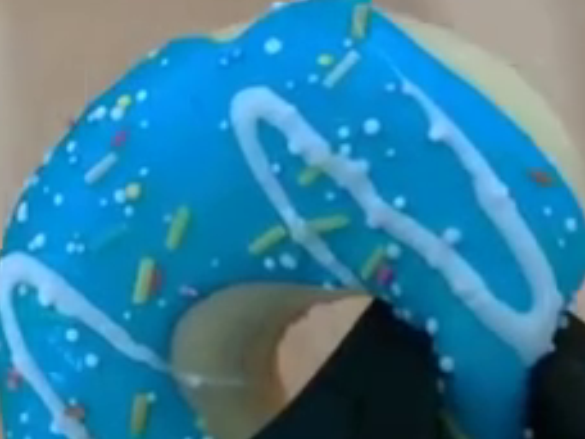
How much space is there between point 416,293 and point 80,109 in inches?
8.42

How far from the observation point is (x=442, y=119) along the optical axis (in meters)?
0.078

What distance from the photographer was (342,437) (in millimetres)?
65

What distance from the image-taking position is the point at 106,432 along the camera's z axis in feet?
0.310

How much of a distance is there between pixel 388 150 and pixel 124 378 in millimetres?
39

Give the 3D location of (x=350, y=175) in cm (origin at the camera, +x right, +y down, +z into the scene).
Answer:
(0.6, -0.4, 8.1)

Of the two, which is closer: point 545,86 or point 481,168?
point 481,168

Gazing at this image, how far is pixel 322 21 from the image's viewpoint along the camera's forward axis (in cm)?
8.5

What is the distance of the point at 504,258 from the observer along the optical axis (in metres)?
0.078

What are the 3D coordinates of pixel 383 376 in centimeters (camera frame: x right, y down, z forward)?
(0.8, 1.4, 7.5)

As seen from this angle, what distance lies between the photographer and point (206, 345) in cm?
9.3

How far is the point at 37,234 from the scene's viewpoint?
0.317ft

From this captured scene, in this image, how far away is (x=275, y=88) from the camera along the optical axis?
0.084 metres

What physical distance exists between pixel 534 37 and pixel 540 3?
0.011 metres

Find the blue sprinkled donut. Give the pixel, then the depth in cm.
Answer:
(293, 234), 8.6 cm

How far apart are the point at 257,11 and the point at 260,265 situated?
18.8cm

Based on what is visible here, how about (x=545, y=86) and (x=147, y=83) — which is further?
(x=545, y=86)
